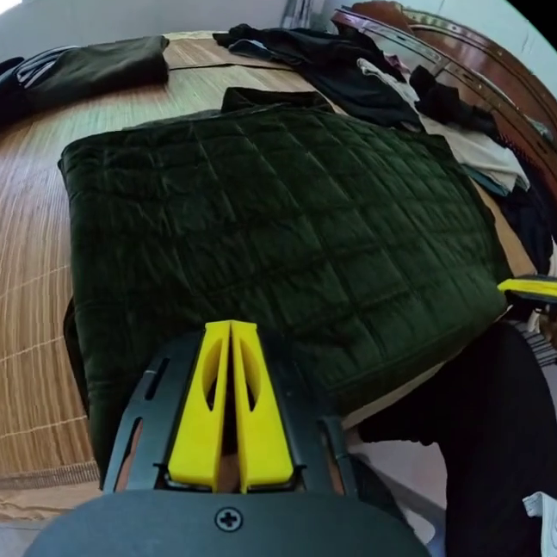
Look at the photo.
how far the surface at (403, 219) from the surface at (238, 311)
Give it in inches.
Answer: Close to 9.3 in.
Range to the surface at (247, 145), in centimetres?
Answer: 29.2 cm.
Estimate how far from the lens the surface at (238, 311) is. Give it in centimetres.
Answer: It's roughly 17.3 cm from the lens.
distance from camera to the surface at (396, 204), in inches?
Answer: About 11.7 in.
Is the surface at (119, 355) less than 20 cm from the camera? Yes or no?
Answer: Yes.
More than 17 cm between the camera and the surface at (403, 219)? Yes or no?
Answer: Yes.
